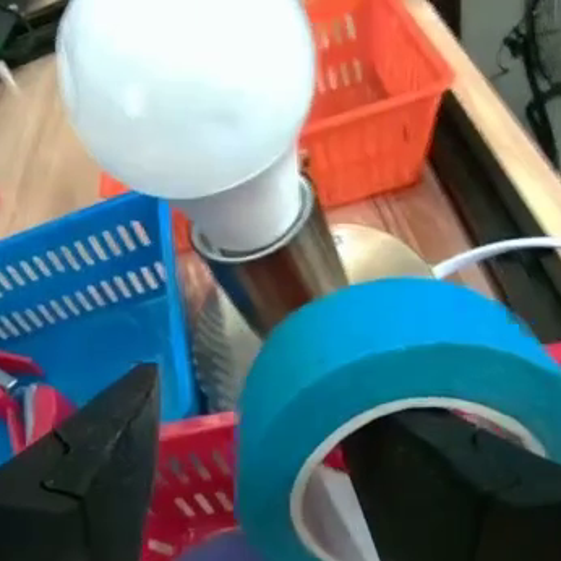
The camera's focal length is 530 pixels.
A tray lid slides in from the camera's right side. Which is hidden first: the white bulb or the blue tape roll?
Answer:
the blue tape roll
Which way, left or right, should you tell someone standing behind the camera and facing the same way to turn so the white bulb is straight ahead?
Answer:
left
